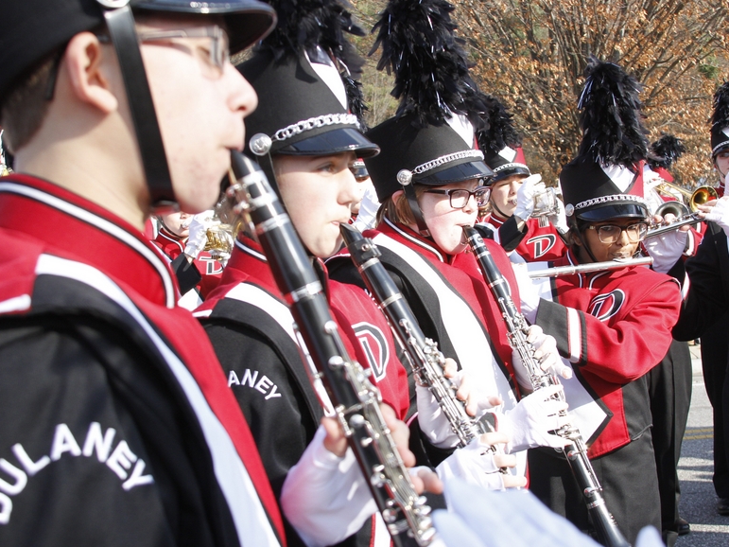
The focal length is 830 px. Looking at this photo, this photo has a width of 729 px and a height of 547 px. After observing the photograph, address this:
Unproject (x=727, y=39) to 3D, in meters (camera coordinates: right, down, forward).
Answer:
(5.98, -3.86, 13.33)

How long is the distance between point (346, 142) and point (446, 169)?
1242mm

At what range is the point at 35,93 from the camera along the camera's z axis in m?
1.22

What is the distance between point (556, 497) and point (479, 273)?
1076 mm

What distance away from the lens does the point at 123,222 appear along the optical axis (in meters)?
1.24

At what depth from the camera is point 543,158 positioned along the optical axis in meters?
15.8

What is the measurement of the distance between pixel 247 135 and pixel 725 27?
1309cm

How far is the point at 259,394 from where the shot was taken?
1860 mm

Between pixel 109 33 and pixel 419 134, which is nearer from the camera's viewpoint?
pixel 109 33

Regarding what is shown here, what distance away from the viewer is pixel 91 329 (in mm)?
1094

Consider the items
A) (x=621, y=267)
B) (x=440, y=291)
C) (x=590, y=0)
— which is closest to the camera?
(x=440, y=291)

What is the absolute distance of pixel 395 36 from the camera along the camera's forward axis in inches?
142

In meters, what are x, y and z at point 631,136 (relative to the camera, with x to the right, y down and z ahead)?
(1.45, -0.74, 4.43)

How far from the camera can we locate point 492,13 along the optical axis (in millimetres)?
13131

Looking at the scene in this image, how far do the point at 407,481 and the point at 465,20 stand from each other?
42.2 ft

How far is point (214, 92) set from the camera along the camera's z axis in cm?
128

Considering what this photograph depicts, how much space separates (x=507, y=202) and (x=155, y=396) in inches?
264

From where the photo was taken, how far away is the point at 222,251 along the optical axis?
16.2ft

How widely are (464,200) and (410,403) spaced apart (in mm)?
1015

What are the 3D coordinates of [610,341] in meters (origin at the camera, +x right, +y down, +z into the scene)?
(1.08, 0.30, 3.59)

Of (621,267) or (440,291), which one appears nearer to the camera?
(440,291)

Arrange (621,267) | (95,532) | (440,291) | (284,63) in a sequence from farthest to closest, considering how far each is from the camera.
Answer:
(621,267) → (440,291) → (284,63) → (95,532)

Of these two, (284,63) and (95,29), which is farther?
(284,63)
